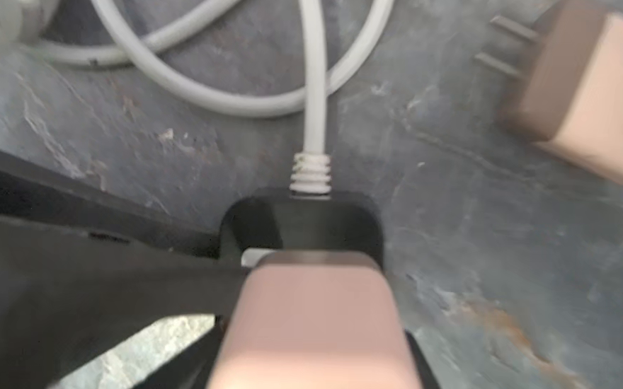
Going straight from pixel x=591, y=36 to the loose brown plug at x=606, y=92 covers 16 mm.
The loose brown plug at x=606, y=92 appears at a camera distance of 137 mm.
The camera sees the pink-brown plug at x=314, y=380 at a depth of 60 mm.
